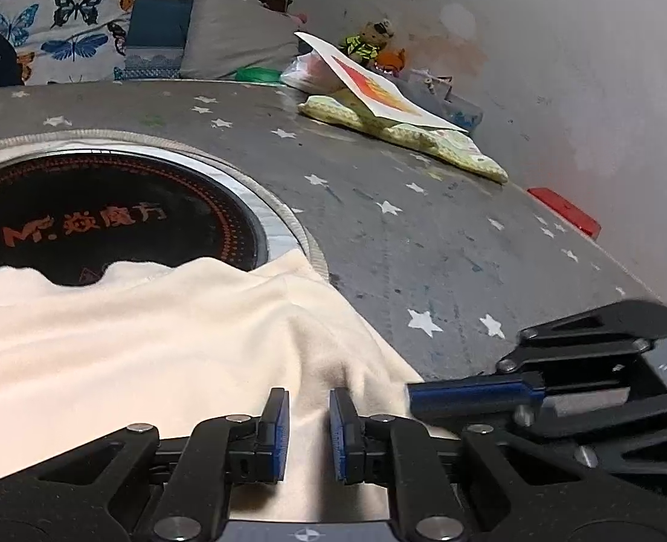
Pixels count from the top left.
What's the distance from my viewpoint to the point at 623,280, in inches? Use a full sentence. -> The z-distance from the camera to the point at 623,280 is 18.9 inches.
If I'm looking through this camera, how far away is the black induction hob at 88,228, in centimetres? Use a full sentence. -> Seen from the camera, the black induction hob at 88,228 lies at a depth of 24.8 centimetres.
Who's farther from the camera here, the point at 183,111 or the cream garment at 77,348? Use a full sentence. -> Of the two, the point at 183,111 and the cream garment at 77,348, the farther is the point at 183,111.
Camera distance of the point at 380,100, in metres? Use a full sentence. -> The point at 380,100 appears at a camera distance of 0.630 metres.
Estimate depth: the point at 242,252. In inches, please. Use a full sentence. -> From the lens, the point at 242,252 is about 11.0 inches away.
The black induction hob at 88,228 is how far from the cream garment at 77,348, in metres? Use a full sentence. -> The 3D distance between the cream garment at 77,348 and the black induction hob at 88,228 comes to 0.130 metres.
